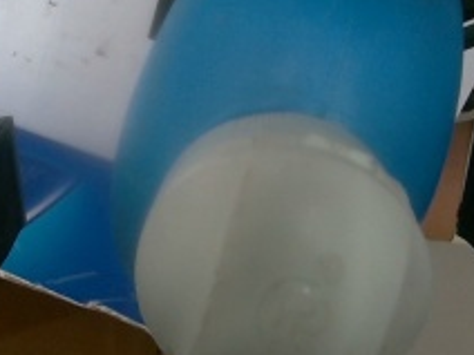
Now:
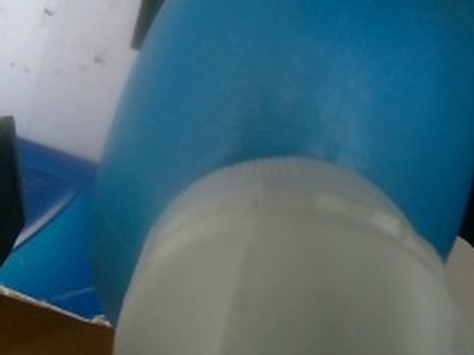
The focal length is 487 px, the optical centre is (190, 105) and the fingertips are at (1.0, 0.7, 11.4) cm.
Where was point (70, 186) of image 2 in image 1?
[69, 175]
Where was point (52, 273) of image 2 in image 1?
[55, 254]
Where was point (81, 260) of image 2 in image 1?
[80, 245]
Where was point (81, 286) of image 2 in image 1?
[80, 271]
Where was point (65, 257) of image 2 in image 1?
[67, 240]
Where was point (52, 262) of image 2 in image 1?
[54, 244]
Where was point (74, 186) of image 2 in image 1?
[74, 175]
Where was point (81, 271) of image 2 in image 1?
[81, 256]
